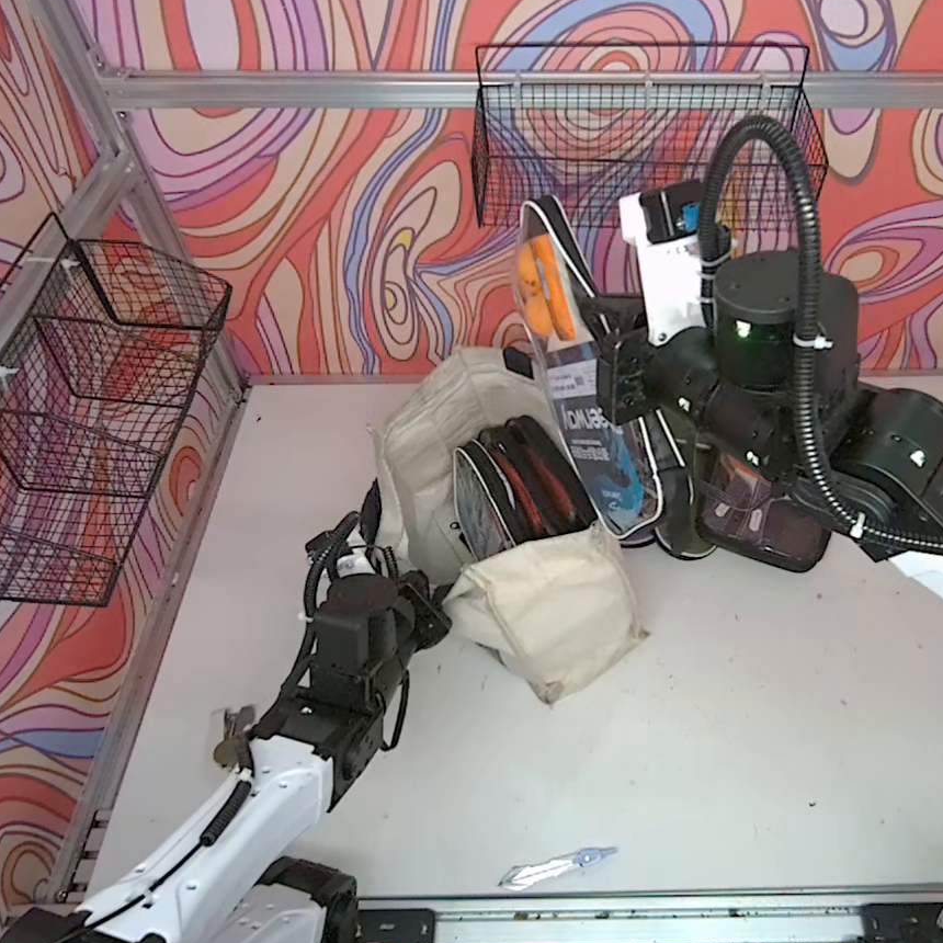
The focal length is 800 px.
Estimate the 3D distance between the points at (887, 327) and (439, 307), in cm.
66.7
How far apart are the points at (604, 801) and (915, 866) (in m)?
0.320
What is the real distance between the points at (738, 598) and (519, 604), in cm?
33.2
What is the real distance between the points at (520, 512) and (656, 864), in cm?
38.3
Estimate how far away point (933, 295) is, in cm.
116.7
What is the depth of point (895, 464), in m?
0.405
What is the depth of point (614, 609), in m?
0.844
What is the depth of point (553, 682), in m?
0.888
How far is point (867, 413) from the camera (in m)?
0.442
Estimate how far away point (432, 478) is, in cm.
102.1
